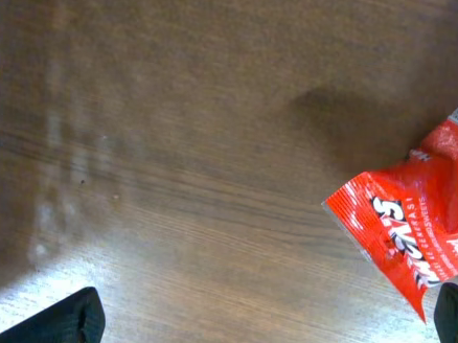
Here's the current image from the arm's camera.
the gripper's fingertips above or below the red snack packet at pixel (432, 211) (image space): below
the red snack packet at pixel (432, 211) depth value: 18.1 cm
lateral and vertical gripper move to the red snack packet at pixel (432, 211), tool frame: 8.7 cm right / 2.0 cm down
